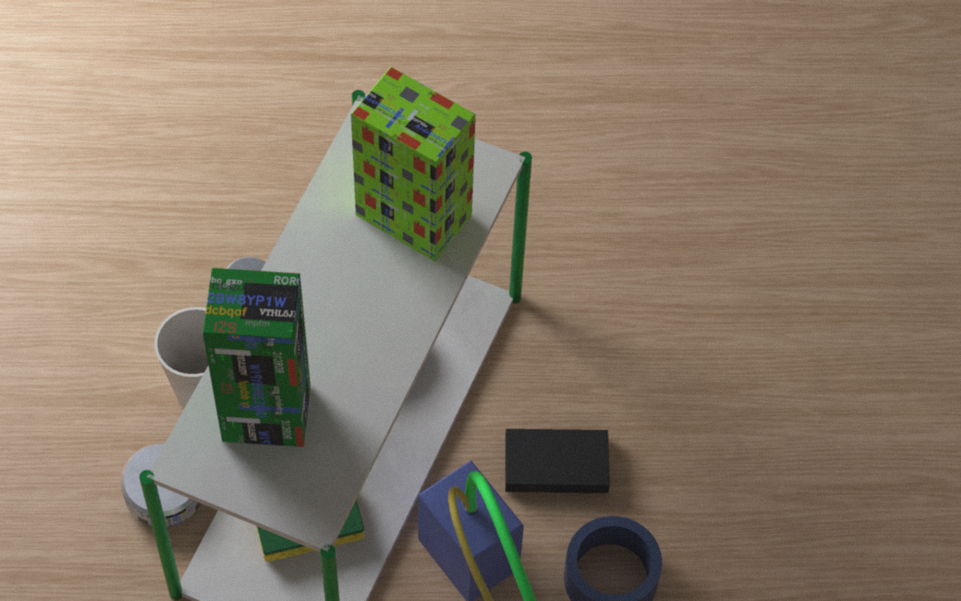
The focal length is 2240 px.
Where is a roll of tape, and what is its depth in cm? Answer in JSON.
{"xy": [616, 536], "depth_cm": 232.1}
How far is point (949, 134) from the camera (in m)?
2.605
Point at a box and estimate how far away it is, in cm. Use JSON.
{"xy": [557, 460], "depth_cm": 236.4}
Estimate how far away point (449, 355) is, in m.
2.435
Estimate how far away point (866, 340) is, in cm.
246.7
